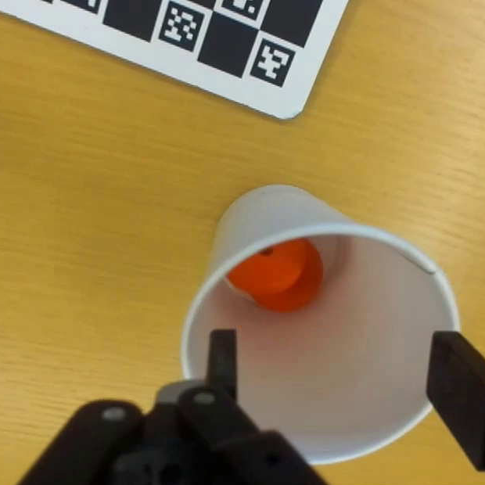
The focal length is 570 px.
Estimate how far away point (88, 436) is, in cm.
10.8
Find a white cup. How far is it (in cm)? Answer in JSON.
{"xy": [332, 357], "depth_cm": 24.3}
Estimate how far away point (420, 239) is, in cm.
28.7
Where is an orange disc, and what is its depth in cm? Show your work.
Location: (265, 274)
Opposite edges: (238, 288), (307, 253)
Apparent size = sqrt((307 - 238)^2 + (288 - 253)^2) = 77 px
Physical size ≈ 3.7 cm
Distance from the camera = focal length * physical size / apparent size = 570 * 3.7 / 77 = 27.4 cm
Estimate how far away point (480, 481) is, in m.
0.358
